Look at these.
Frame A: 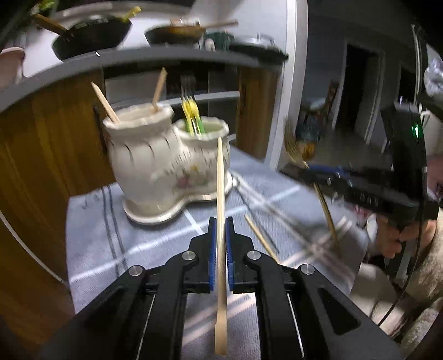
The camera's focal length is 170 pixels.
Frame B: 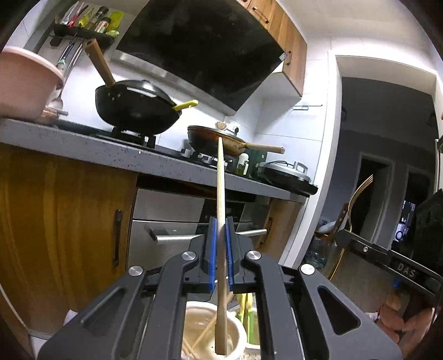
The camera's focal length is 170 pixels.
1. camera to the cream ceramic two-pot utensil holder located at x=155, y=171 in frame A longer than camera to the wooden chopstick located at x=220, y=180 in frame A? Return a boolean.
True
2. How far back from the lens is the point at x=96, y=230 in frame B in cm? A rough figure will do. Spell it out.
Twenty-nine centimetres.
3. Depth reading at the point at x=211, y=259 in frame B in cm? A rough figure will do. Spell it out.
Eight centimetres.
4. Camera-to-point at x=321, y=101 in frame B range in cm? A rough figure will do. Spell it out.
One hundred centimetres.
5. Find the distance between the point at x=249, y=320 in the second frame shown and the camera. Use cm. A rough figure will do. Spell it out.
Eighteen centimetres.
